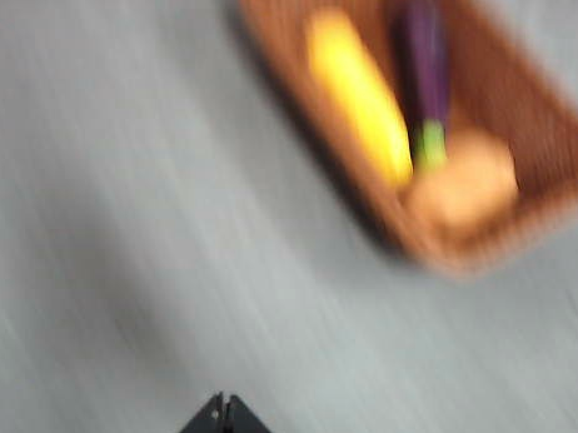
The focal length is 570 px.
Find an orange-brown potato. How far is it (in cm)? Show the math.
Location: (466, 187)
Opposite edges: (441, 165), (499, 218)
Size in the image = √((499 − 441)² + (218 − 165)²) = 79 px
Physical size ≈ 5.9 cm
Distance = focal length × physical size / size in the image = 570 × 5.9 / 79 = 42.6 cm
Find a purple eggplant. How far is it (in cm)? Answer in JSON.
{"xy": [424, 68], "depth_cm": 46.4}
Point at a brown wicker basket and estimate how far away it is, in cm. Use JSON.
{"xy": [546, 138], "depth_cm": 43.4}
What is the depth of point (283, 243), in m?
0.435
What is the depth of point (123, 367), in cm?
37.9
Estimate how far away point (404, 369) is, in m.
0.406
